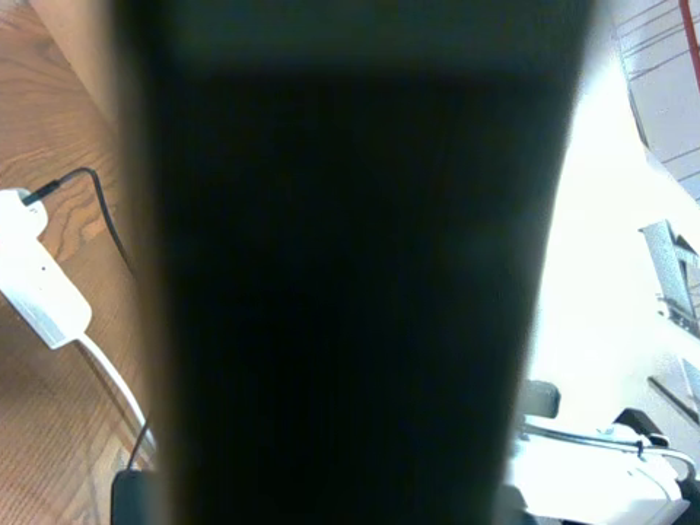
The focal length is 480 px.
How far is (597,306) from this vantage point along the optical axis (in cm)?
367.0

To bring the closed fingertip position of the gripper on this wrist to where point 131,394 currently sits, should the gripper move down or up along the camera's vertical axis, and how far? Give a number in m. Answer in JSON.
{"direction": "down", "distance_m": 0.114}

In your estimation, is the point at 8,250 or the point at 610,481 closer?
the point at 610,481

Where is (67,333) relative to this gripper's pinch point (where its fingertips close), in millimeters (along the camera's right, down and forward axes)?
(-263, 35, 339)

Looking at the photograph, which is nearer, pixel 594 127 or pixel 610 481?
pixel 610 481

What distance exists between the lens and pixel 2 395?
1.181 ft

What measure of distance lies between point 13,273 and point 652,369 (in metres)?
4.368

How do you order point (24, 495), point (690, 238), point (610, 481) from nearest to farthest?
point (610, 481) < point (24, 495) < point (690, 238)

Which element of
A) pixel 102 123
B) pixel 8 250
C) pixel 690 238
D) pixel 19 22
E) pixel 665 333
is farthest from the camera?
pixel 665 333

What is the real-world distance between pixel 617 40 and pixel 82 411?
3.276 metres

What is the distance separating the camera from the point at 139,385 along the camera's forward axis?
539 millimetres

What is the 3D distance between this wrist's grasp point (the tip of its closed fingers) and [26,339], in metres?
0.428

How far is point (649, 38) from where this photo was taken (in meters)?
2.726

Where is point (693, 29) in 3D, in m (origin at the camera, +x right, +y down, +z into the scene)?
(1.777, -1.210, 2.611)

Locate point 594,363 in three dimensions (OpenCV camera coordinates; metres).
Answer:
(1.854, 0.775, 3.775)

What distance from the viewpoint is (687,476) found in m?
0.330

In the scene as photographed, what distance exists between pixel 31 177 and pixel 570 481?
1.960 ft

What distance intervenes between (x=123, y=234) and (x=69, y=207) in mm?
102

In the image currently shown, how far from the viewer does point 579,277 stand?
3611 mm

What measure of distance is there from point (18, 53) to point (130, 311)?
39.1cm

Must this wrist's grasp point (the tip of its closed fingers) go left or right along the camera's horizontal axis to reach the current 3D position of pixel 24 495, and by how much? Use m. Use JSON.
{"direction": "left", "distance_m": 0.242}

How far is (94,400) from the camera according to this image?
17.96 inches

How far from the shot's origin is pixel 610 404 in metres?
3.859

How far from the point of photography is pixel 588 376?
12.455ft

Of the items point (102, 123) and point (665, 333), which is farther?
point (665, 333)

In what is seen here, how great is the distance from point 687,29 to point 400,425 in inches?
131.29

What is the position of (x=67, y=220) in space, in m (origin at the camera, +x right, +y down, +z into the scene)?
(-0.344, -0.051, 0.547)
